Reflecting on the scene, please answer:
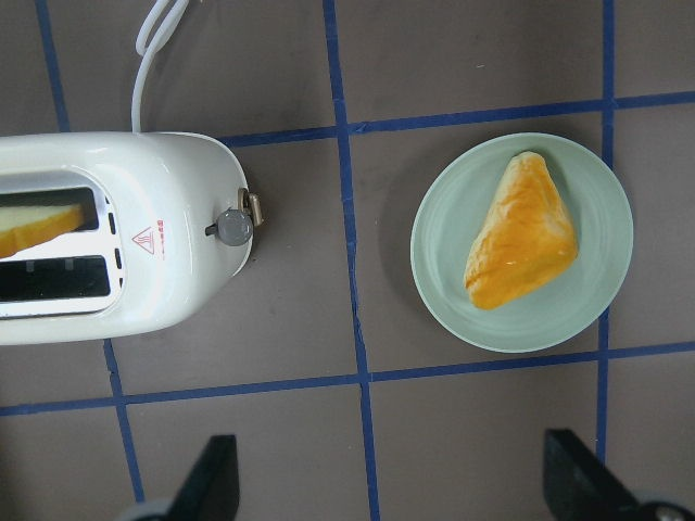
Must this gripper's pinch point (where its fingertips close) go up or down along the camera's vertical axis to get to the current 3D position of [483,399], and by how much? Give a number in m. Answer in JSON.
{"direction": "down", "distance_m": 0.084}

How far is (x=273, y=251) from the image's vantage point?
0.471 meters

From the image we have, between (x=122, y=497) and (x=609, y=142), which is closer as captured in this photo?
(x=609, y=142)

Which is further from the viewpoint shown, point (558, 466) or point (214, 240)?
point (214, 240)

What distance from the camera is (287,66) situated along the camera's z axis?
43.5 centimetres

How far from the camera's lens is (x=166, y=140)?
1.098 feet

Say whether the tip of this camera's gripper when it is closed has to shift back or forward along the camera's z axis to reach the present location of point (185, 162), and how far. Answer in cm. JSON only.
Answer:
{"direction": "forward", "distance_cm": 16.6}

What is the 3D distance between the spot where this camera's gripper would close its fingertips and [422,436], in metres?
0.382

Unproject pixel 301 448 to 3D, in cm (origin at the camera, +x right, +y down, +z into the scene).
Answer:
(-5.4, 19.8, 51.7)

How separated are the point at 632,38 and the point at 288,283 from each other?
37.5 cm

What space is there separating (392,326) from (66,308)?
0.280 metres

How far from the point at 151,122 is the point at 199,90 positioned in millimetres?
51

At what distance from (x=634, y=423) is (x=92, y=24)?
638mm

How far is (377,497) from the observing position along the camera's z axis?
531 mm

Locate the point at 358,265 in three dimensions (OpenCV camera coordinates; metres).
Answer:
(0.005, 0.008, 0.475)

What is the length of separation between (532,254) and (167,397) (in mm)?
375

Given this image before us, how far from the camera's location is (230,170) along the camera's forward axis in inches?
16.28

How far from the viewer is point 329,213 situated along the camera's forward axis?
1.521ft

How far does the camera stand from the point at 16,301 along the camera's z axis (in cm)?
32.0

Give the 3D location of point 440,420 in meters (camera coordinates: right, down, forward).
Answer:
(0.088, 0.167, 0.511)

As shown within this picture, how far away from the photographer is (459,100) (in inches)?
17.44

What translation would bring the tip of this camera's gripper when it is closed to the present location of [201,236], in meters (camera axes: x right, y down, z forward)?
(-0.108, -0.073, 0.160)

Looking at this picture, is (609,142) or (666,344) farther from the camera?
(666,344)

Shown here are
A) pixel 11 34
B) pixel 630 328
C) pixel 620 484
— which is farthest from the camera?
pixel 630 328

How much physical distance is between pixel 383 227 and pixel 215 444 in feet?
1.133

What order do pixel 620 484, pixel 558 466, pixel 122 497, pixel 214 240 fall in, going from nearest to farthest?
pixel 620 484, pixel 558 466, pixel 214 240, pixel 122 497

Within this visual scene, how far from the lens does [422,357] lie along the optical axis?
0.496 meters
